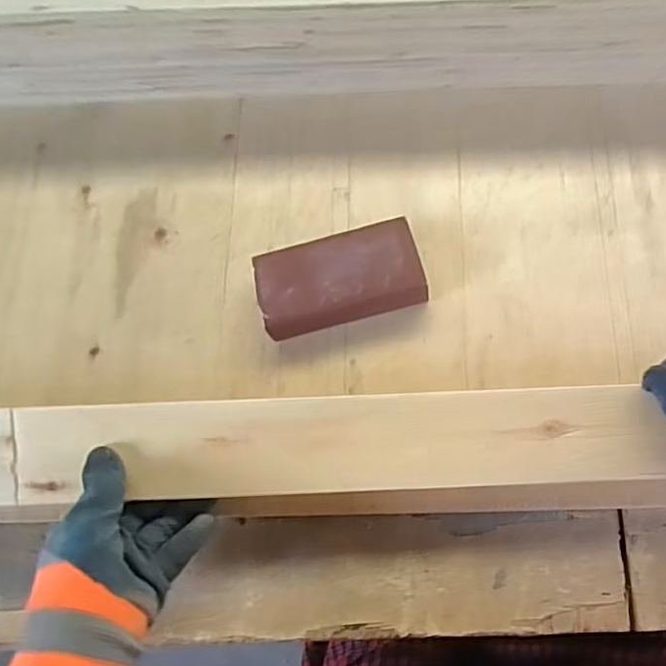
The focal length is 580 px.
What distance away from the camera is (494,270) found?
1.674 feet

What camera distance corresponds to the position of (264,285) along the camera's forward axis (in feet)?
1.643

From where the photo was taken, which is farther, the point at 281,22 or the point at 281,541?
the point at 281,22

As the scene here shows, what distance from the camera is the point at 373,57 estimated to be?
586 millimetres

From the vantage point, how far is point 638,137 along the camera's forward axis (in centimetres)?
54.9

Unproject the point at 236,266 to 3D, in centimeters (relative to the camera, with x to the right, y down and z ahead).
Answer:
(-8.1, -5.4, 55.9)

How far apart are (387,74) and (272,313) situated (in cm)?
27.4

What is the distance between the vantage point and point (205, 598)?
1.450 feet

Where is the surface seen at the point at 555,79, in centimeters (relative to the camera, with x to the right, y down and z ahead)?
(22.1, -24.3, 58.2)

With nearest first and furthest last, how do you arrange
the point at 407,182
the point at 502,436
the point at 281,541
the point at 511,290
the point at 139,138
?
the point at 502,436, the point at 281,541, the point at 511,290, the point at 407,182, the point at 139,138

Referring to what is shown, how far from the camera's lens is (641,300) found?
0.476 meters

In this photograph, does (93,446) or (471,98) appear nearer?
(93,446)

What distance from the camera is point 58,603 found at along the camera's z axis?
0.355 m

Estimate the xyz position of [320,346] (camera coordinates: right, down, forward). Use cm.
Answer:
(-0.7, 1.5, 50.8)

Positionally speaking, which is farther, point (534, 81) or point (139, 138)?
point (139, 138)

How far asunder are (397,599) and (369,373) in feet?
0.600

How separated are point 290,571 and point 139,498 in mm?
123

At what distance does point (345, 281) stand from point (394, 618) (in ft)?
0.886

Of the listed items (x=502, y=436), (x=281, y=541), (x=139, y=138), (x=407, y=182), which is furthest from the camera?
(x=139, y=138)

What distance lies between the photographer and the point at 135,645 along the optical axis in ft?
1.180

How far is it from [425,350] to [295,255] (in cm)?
13.4

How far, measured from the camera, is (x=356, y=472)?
1.354 ft

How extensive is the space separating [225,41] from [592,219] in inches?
14.48
